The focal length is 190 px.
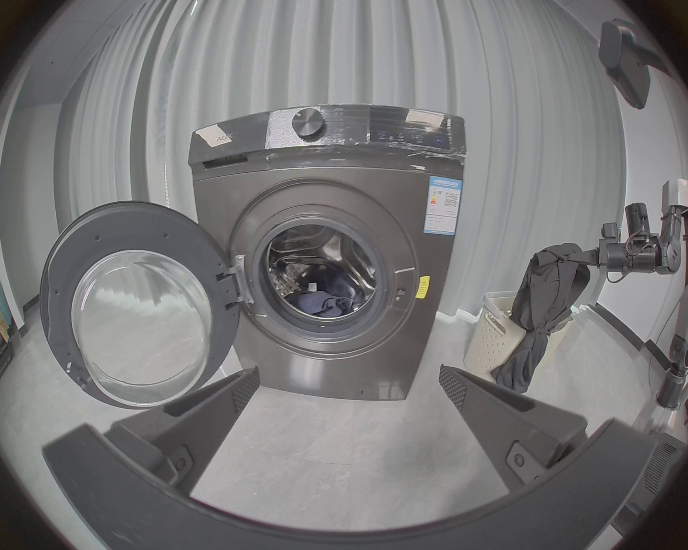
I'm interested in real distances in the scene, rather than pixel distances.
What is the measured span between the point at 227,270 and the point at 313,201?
9.78 inches

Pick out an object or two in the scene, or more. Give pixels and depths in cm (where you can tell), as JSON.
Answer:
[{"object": "open door", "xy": [139, 307]}, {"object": "blue garment", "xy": [327, 300], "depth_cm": 59.8}, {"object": "basket", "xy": [492, 336], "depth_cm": 56.2}]

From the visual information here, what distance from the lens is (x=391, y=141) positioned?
11.42 inches

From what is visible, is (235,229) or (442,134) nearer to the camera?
(442,134)

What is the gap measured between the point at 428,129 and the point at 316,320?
1.790 feet

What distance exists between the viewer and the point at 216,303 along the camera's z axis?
39.1 centimetres

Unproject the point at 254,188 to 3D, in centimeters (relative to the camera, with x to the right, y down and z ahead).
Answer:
(-18.6, -17.9, 35.4)

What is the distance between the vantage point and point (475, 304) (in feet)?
3.385

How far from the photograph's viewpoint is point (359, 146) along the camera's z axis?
0.301 metres

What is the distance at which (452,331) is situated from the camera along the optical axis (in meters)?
0.974

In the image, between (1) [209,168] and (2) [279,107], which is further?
(2) [279,107]

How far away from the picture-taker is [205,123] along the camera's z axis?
688 millimetres

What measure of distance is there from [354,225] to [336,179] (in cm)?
9.7

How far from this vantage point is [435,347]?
87.1 cm

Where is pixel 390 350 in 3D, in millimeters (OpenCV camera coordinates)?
(126, 209, 496)

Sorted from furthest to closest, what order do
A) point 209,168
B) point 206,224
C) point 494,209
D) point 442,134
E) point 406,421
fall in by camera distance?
1. point 494,209
2. point 406,421
3. point 206,224
4. point 209,168
5. point 442,134

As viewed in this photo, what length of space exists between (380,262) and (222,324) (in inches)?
15.77

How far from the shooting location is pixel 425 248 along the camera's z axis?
375mm
